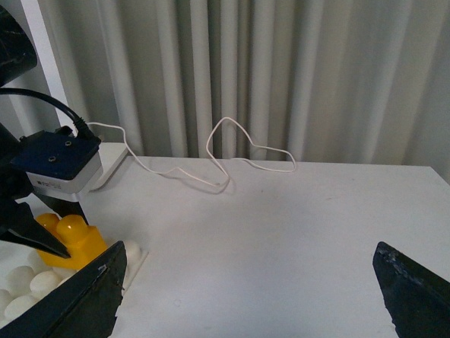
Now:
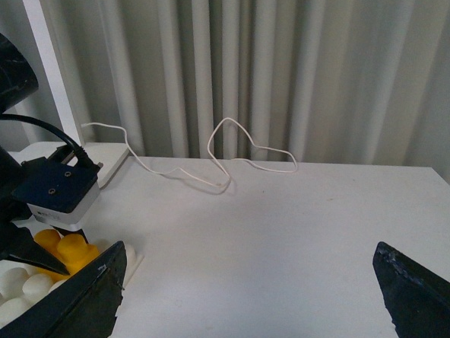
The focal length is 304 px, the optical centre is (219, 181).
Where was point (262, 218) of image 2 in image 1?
[261, 218]
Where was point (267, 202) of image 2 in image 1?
[266, 202]
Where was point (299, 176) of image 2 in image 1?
[298, 175]
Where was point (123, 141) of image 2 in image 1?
[122, 140]
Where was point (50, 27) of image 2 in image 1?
[48, 27]
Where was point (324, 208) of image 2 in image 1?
[323, 207]
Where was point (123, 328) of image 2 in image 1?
[123, 328]
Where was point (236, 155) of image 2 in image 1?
[234, 155]
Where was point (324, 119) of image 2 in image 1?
[323, 118]
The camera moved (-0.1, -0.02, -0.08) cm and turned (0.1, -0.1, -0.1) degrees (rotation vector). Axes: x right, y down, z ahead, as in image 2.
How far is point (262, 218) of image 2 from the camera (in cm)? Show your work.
In image 1: (261, 218)
Lens distortion: small
Without the rotation = (261, 218) rotated by (-0.1, 0.1, 0.1) degrees = (261, 219)
Shift in x = 261 − 262 = -1 px, too small to triangulate
Estimated depth ≈ 42.6 cm
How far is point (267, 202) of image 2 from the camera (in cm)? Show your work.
In image 1: (266, 202)
Lens distortion: small
Without the rotation = (266, 202) rotated by (-0.1, 0.1, 0.1) degrees = (267, 203)
Shift in y = 203 − 202 = 1 px, too small to triangulate
Estimated depth ≈ 45.8 cm
